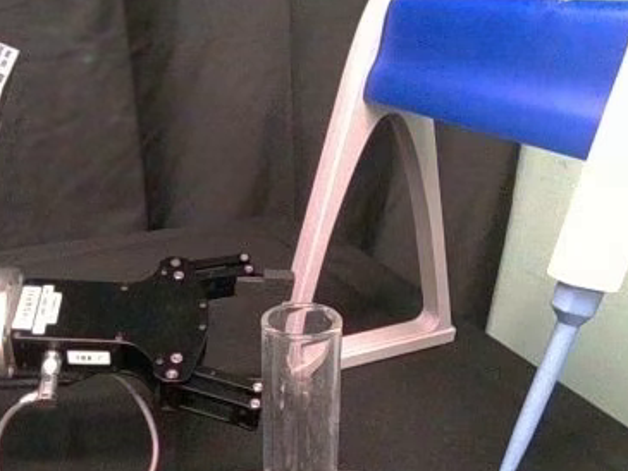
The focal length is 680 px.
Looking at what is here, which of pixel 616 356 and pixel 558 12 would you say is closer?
pixel 558 12

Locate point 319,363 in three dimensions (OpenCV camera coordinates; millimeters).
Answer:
(1, 25, 133)

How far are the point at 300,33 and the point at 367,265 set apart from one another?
27.7 centimetres

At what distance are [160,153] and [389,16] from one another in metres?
0.41

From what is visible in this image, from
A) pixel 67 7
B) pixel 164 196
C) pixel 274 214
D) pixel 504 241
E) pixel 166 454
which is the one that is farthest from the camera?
pixel 504 241

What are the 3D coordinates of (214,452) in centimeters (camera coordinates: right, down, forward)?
(-6.2, 13.7, 41.5)

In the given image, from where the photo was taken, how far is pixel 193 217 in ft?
2.68

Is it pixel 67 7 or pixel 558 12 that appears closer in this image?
pixel 558 12

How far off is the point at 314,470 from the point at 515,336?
0.88 m

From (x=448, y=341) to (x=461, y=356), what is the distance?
0.93 inches

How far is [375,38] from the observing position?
0.44 metres

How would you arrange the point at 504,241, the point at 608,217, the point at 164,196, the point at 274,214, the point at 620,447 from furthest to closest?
the point at 504,241 → the point at 274,214 → the point at 164,196 → the point at 620,447 → the point at 608,217

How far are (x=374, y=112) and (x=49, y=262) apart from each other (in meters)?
0.41

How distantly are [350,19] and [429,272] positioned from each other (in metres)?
0.37

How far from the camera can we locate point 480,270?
965mm

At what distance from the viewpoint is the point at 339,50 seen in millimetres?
798

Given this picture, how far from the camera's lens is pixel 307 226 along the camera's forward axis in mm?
483

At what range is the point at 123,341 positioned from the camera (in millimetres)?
325

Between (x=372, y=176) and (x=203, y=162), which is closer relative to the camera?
(x=203, y=162)

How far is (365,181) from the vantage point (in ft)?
2.93

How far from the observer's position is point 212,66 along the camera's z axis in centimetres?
75.6

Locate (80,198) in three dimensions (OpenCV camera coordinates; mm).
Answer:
(-261, -42, 739)

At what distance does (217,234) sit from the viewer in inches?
30.79
